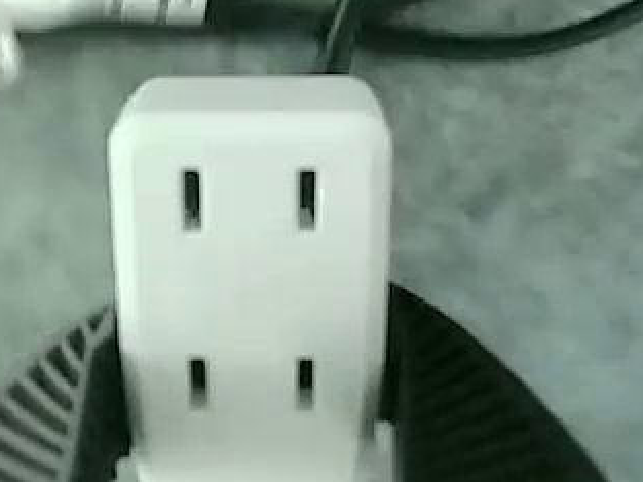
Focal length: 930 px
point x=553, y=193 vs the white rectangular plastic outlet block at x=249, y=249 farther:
point x=553, y=193
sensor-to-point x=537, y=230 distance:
0.166 metres
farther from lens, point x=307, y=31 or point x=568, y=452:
point x=307, y=31
